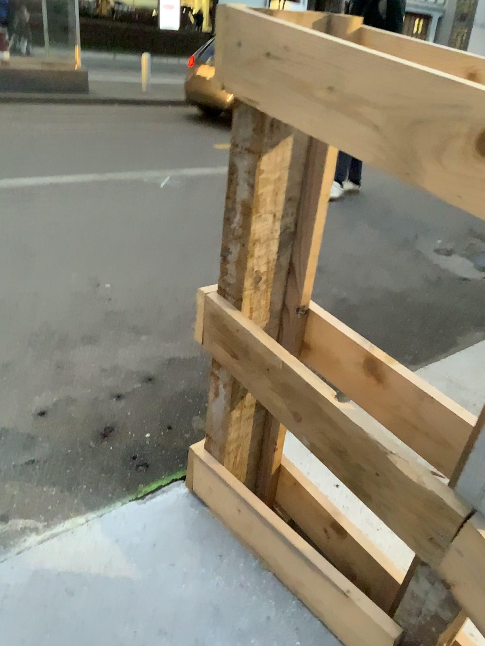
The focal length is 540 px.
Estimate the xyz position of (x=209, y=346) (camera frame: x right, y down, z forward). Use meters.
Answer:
(-0.07, 0.06, 1.12)

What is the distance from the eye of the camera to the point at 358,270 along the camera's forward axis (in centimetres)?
302

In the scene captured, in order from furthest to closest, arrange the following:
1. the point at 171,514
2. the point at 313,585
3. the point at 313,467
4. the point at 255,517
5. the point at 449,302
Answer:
the point at 449,302 > the point at 313,467 > the point at 171,514 > the point at 255,517 > the point at 313,585

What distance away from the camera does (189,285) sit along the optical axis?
270 centimetres

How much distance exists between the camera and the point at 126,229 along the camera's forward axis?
11.1ft

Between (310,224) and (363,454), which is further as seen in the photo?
(310,224)

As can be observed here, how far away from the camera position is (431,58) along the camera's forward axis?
0.78 m

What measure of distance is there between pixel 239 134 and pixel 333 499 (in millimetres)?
979

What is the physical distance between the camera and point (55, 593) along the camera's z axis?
1094 mm

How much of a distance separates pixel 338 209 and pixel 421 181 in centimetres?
346

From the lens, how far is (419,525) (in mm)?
804

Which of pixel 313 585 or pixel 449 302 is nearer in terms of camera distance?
pixel 313 585

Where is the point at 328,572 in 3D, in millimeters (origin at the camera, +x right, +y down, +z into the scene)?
(167, 494, 1028)

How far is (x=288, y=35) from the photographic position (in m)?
0.77

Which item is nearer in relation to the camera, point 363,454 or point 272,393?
point 363,454

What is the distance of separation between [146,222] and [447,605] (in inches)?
121

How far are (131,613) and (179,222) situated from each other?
9.22 ft

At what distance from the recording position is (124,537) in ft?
4.03

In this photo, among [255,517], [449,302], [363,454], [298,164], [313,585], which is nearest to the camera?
[363,454]

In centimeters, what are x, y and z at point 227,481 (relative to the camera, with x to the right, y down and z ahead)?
(-3, 38, 123)

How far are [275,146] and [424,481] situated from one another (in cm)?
60

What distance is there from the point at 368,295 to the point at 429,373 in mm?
772

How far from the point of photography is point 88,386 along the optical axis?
5.88 feet
